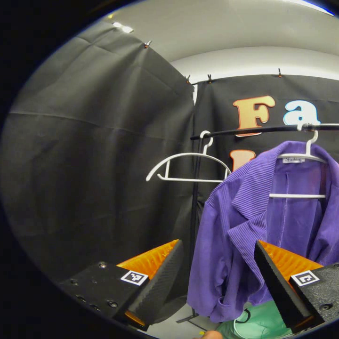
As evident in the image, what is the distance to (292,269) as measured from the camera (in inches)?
2.11

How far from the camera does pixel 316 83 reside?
445 mm

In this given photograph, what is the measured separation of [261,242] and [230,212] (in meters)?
0.121

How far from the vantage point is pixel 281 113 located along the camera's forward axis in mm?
613

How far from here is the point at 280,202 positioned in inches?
9.41

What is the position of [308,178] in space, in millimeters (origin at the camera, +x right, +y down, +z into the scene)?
(282, 21, 214)

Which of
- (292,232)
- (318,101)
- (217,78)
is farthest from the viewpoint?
(217,78)

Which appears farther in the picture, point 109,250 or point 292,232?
point 109,250

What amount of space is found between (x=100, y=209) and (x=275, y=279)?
54.9 centimetres

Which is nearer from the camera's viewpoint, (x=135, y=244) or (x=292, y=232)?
(x=292, y=232)

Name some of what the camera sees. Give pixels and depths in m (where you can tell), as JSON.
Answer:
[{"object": "purple ribbed jacket", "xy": [278, 212], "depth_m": 0.240}, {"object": "green laundry hamper", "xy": [261, 322]}, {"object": "empty white hanger", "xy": [186, 164]}]

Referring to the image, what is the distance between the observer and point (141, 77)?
608 millimetres

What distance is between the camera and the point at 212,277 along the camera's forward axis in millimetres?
240

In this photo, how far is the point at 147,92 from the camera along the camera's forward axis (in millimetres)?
660

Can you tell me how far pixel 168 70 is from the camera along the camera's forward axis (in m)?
0.766

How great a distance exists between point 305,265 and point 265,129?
344 mm

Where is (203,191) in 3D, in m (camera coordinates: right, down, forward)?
(0.215, 0.160, 0.939)

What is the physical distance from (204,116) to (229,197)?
86.1 cm
